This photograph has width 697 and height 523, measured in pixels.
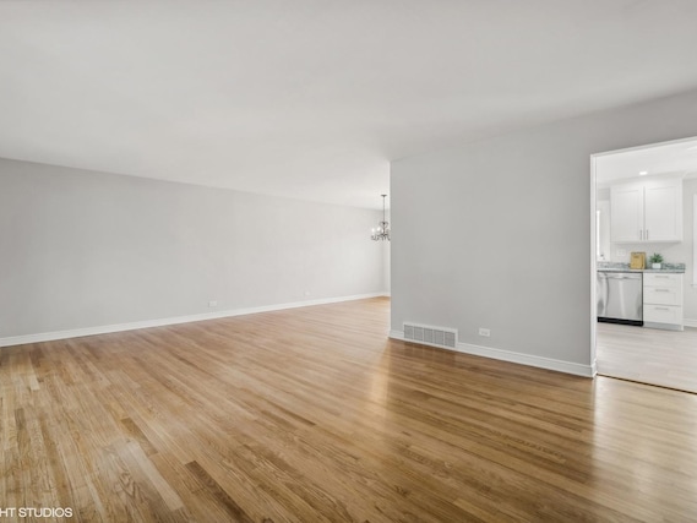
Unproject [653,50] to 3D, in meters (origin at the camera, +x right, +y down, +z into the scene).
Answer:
(2.27, -1.56, 2.32)

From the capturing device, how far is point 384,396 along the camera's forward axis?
3088mm

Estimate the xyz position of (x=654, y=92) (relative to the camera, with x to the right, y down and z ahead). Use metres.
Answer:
(2.84, -1.57, 2.90)

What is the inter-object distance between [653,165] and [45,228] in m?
9.99

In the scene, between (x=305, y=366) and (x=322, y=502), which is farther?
(x=305, y=366)

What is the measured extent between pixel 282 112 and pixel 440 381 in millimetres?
3312

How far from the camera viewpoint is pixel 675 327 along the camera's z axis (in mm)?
5301

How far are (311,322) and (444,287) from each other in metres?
3.05

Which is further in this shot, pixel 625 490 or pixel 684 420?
pixel 684 420

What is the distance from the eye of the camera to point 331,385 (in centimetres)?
339

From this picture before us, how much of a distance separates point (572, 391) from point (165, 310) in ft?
22.7

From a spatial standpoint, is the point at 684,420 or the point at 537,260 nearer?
the point at 684,420

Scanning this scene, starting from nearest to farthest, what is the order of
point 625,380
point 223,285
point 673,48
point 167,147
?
point 673,48 < point 625,380 < point 167,147 < point 223,285

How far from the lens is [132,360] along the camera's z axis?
4433mm

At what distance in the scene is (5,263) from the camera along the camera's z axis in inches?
209

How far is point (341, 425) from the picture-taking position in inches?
101

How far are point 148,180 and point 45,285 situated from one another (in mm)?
2462

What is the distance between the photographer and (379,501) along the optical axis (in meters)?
1.75

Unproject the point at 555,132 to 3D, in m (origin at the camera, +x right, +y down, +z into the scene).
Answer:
(2.37, -1.47, 3.63)

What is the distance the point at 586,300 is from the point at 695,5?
256 centimetres

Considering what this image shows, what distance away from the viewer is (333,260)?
9821mm

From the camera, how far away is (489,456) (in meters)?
2.10

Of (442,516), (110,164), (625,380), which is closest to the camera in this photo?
(442,516)
